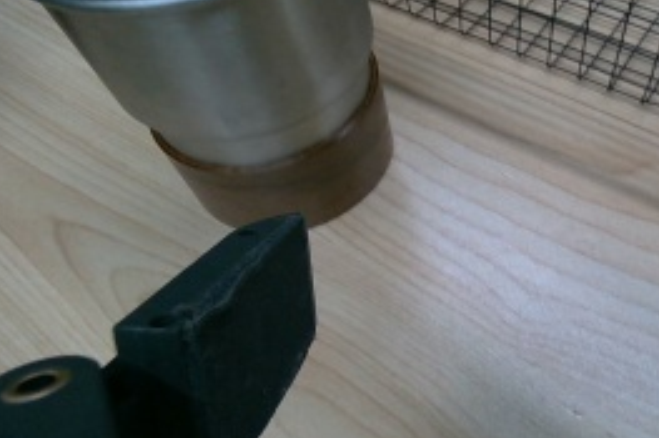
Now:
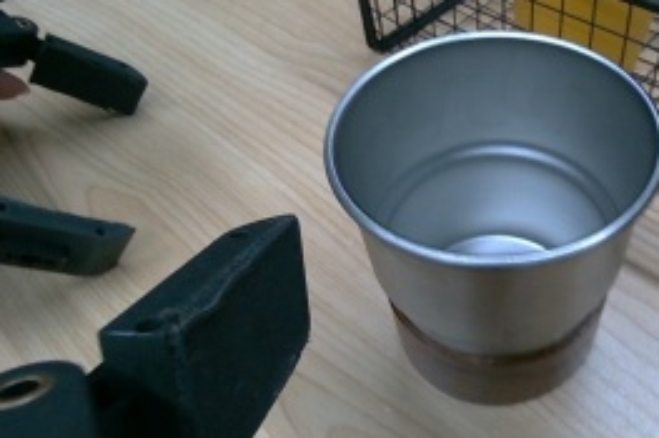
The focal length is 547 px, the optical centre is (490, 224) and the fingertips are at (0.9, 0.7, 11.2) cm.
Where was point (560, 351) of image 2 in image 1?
[336, 145]
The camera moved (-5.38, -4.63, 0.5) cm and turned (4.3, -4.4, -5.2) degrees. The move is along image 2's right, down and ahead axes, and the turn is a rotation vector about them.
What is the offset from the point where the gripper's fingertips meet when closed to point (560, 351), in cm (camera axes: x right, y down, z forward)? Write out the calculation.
In image 1: (336, 145)
Lens distortion: small
Without the rotation = (336, 145) rotated by (-4.3, 4.4, 5.2) degrees = (387, 176)
Parallax in y = 176 - 351 = -175 px
Pixels from centre = 176 - 224 = -48 px
Depth = (focal length * move down - pixels from centre * move ahead) / parallax = (547 * (-4.63) - (-48) * 0.5) / (-175) = (-2532.61 - (-24)) / (-175) = -2508.61 / (-175) = 14.3 cm
Right of the camera = (x - centre x) * depth / focal length = (560 - 490) * 14.3 / 547 = 1.8 cm
Down from the camera = (y - centre y) * depth / focal length = (351 - 224) * 14.3 / 547 = 3.3 cm
Offset = (right, down, depth) - fingertips = (1.8, 3.3, 14.3) - (0.9, 0.7, 11.2) = (0.9, 2.6, 3.1) cm
Would the fingertips close on that exact spot? no
